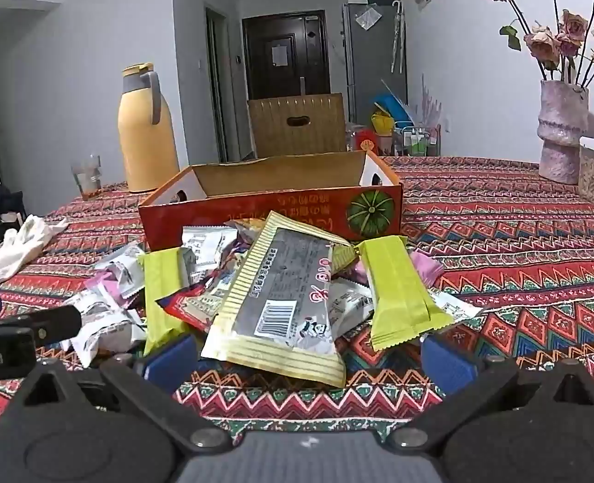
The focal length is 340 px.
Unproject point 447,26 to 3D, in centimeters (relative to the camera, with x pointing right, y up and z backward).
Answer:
(84.0, 124.6, -155.2)

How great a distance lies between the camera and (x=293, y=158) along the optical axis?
58.8cm

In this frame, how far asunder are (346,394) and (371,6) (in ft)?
10.843

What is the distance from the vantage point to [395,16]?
8.368 ft

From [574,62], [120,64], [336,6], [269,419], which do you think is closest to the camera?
[269,419]

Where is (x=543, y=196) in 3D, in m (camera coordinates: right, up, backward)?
(0.463, 0.090, -0.523)

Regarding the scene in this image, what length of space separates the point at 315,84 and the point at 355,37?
1.903 metres

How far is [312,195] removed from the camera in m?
0.384

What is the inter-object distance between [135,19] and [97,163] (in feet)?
8.303

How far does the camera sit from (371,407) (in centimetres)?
19.0

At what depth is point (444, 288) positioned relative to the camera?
300 mm

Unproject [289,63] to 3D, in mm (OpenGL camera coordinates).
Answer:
(-131, 2533, -4448)

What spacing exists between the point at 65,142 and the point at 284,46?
3.157 m

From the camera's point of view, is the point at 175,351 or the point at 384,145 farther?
the point at 384,145

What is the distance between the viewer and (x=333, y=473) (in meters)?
0.044

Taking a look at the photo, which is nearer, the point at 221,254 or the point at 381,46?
the point at 221,254

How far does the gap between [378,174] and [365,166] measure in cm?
9.5

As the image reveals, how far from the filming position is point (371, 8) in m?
2.551

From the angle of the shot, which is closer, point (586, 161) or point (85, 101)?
point (586, 161)

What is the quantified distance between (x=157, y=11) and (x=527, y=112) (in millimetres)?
2878

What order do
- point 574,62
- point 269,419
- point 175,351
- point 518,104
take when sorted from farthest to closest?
point 518,104, point 574,62, point 269,419, point 175,351

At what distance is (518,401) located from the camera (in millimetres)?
67

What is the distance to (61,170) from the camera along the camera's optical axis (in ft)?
9.813
